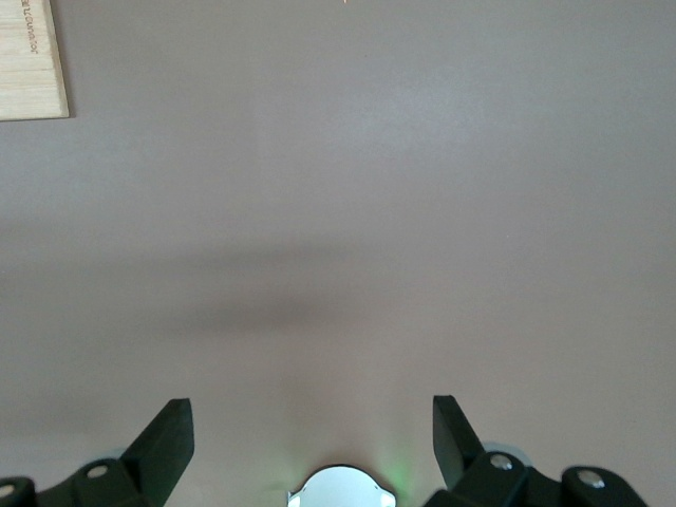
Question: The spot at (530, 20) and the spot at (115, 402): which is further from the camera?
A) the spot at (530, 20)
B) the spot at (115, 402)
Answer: B

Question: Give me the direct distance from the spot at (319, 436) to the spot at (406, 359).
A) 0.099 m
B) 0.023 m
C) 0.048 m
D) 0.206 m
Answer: D

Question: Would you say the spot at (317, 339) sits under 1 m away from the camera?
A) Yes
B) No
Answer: A

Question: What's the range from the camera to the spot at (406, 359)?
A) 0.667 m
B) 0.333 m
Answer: A

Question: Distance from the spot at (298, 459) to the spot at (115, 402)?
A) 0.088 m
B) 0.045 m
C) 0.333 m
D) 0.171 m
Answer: C

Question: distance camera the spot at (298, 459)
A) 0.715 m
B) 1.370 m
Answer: A

